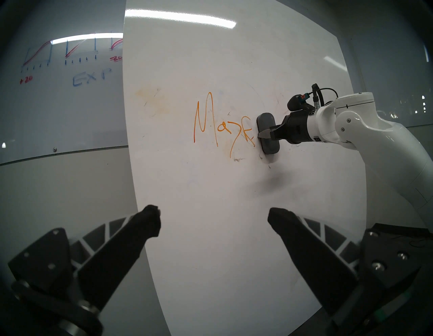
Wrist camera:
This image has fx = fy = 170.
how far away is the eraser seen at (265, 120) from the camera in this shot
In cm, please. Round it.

about 49 cm

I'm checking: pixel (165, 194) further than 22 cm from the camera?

yes

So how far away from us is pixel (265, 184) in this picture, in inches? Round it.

about 20 in

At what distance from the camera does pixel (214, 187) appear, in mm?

about 424 mm

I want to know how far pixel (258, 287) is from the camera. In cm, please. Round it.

about 48 cm

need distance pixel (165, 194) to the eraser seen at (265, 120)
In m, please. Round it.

about 0.35 m

